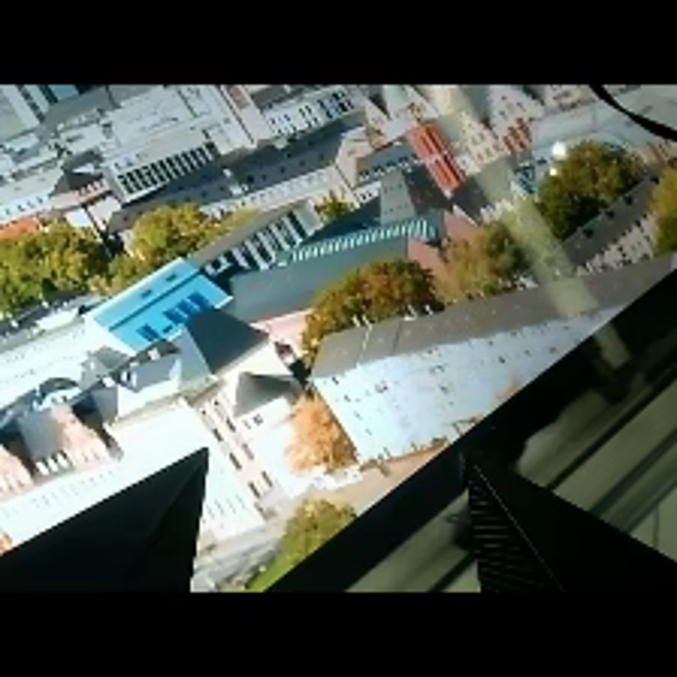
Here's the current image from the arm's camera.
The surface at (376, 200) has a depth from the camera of 396 millimetres.
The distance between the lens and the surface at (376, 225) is 393 millimetres.
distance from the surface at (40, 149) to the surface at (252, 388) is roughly 151 millimetres
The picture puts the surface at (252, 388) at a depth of 353 millimetres.
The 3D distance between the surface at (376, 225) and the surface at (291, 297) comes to 66 millimetres.
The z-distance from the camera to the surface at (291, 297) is 369 millimetres.
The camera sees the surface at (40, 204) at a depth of 338 millimetres.
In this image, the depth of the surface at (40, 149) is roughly 343 millimetres.
